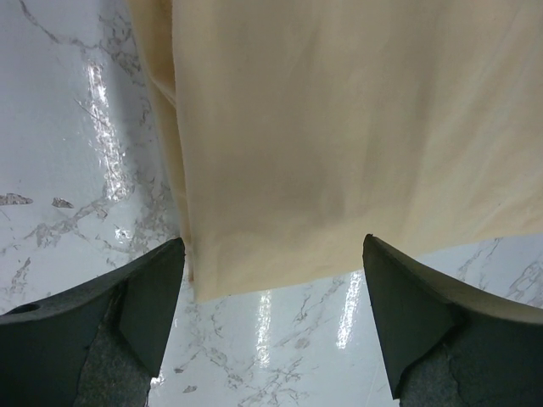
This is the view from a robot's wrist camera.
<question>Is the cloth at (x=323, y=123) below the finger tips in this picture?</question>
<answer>No.</answer>
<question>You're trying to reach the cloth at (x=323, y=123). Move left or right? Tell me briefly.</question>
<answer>Right, I think.</answer>
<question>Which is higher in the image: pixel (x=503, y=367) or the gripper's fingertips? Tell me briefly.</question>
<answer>The gripper's fingertips are higher in the image.</answer>
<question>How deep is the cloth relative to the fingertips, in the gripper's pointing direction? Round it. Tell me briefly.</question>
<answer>Approx. 6 centimeters.</answer>
